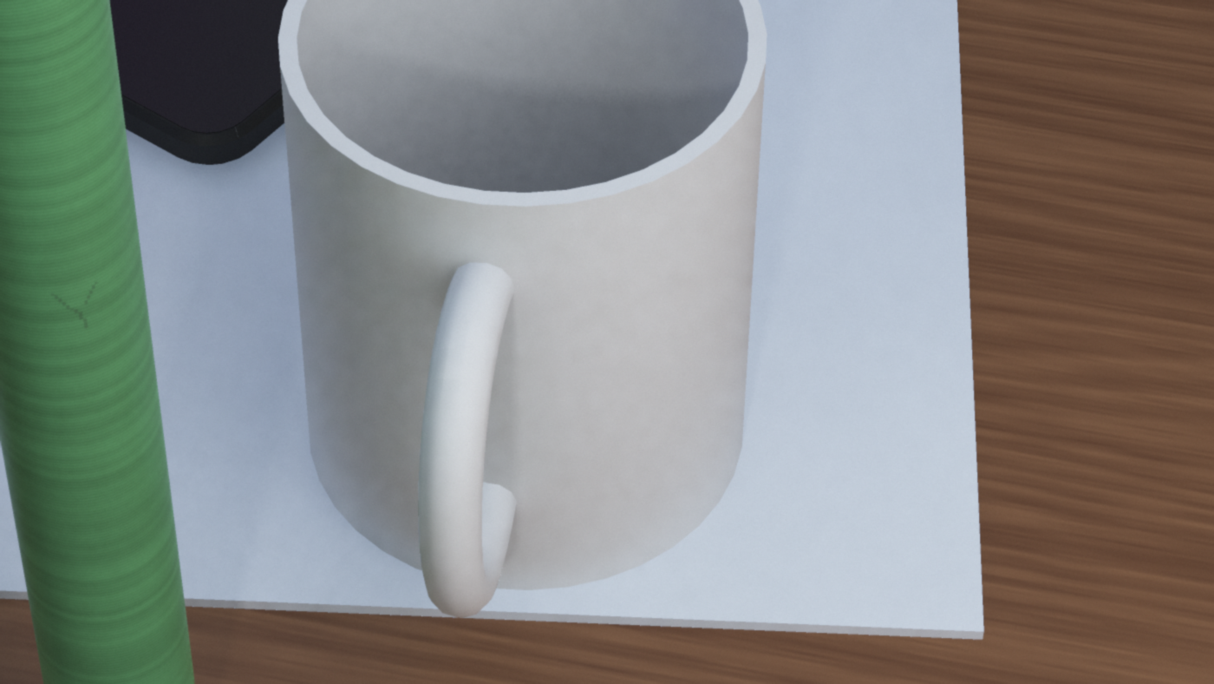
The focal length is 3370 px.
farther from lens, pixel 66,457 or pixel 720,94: pixel 720,94
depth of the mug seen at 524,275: 53.2 cm
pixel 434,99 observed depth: 60.2 cm
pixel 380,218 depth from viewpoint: 53.2 cm
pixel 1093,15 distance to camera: 69.9 cm
